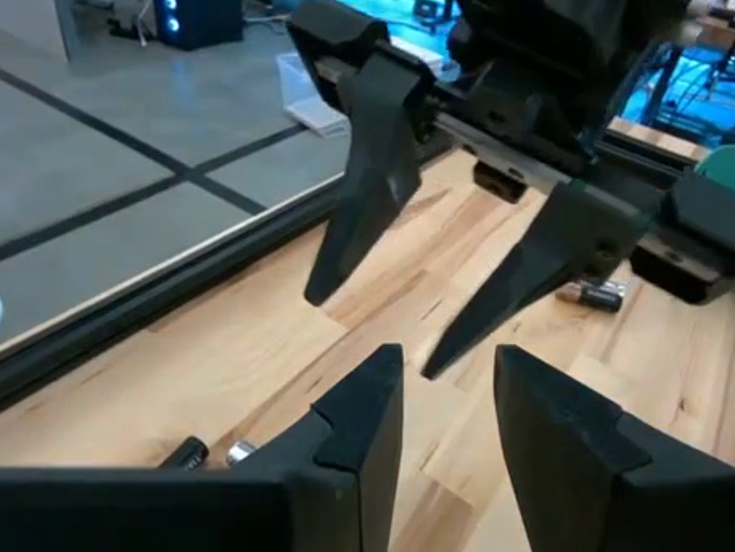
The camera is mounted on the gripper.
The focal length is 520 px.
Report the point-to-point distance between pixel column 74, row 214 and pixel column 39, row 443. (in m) 1.79 meters
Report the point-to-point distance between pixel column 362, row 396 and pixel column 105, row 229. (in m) 1.91 meters
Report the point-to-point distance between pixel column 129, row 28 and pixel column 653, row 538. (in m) 3.79 meters
